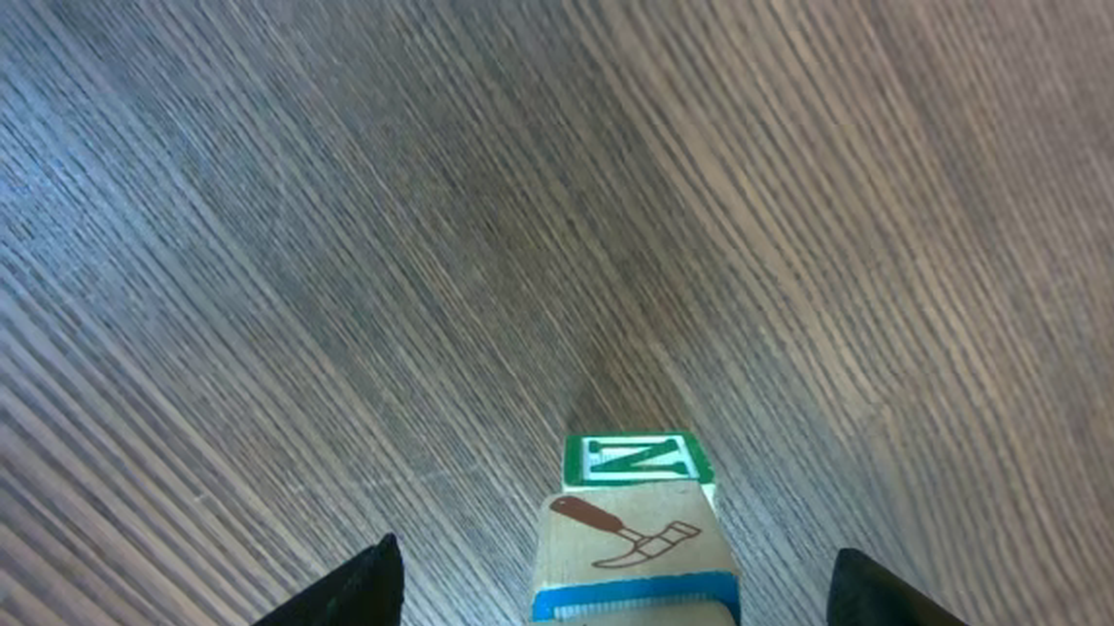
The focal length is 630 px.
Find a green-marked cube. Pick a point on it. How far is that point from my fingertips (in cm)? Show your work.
Where the fingertips would meet: at (614, 580), depth ≈ 9.5 cm
Green-marked cube: at (611, 459), depth ≈ 13.0 cm
Ahead = object depth - fingertip depth = 13.0 - 9.5 = 3.5 cm
Right of the fingertips ≈ -0.1 cm
Down from the fingertips ≈ -1.2 cm
Distance = sqrt(ahead^2 + right^2 + down^2) = sqrt(3.5^2 + (-0.1)^2 + (-1.2)^2) = 3.7 cm
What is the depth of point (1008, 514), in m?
0.16
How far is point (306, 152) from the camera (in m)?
0.13
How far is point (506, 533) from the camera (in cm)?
15.0
